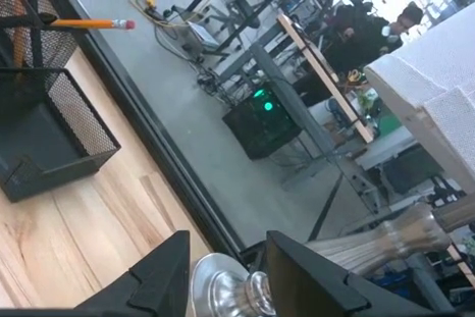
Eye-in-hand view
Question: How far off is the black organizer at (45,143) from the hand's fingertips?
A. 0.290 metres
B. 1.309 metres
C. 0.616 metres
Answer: A.

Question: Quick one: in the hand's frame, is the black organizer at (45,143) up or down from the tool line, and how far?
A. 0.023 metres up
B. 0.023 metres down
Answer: B.

